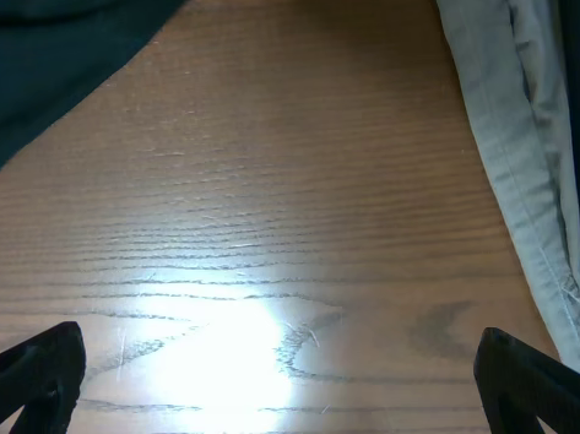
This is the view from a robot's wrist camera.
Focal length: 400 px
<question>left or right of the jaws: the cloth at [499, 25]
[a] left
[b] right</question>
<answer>b</answer>
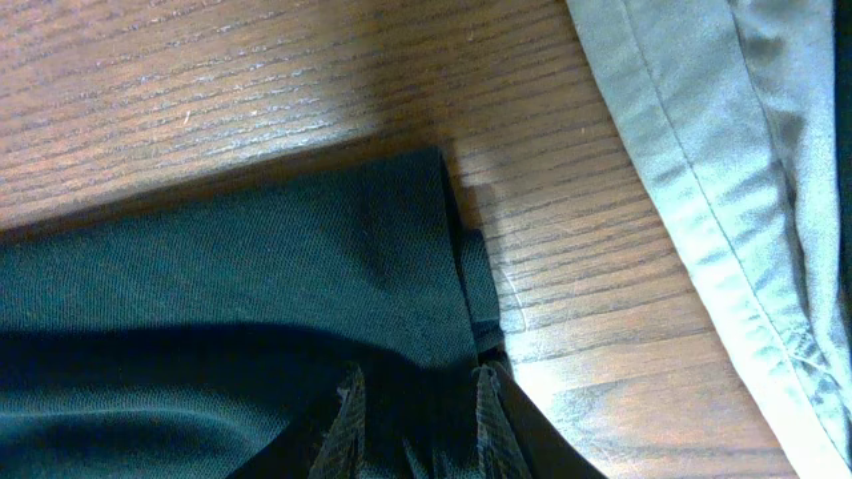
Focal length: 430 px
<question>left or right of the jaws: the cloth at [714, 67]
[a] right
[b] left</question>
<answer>a</answer>
